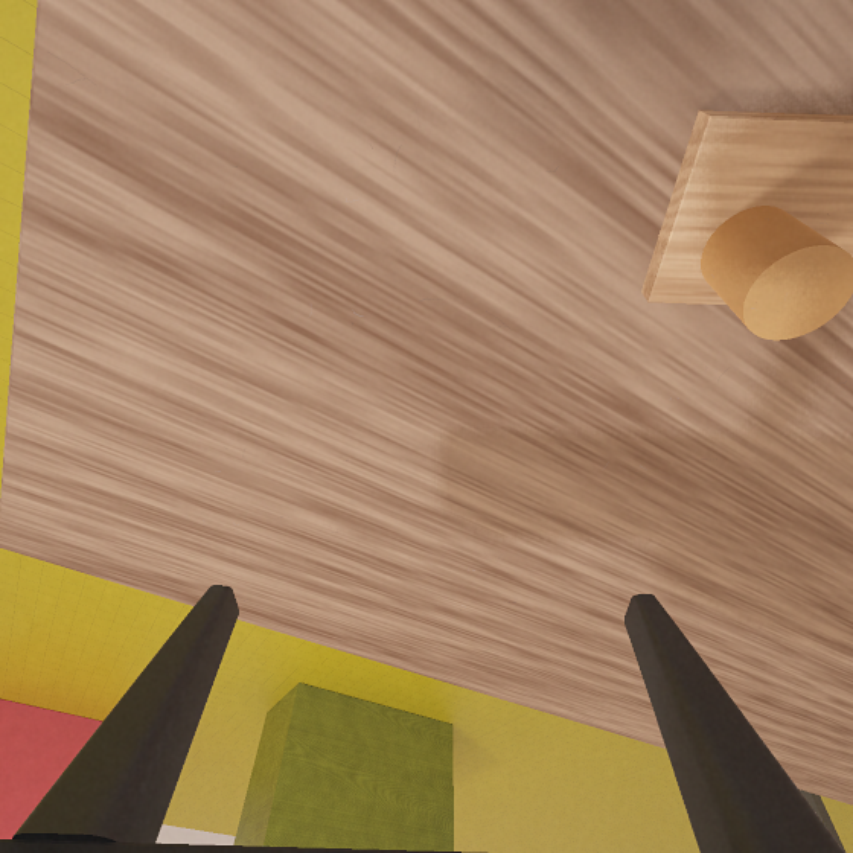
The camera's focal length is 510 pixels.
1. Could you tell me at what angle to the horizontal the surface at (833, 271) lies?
Roughly 0°
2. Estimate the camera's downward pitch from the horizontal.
Roughly 49°
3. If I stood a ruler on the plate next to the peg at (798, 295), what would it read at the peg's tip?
Roughly 3.3 cm
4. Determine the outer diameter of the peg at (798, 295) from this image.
Roughly 2.9 cm
